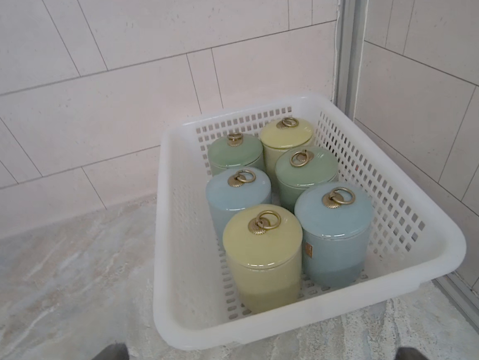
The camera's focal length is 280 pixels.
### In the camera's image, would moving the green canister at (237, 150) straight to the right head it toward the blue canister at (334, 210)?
Yes.

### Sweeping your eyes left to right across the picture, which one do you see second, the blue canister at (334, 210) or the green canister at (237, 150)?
The blue canister.

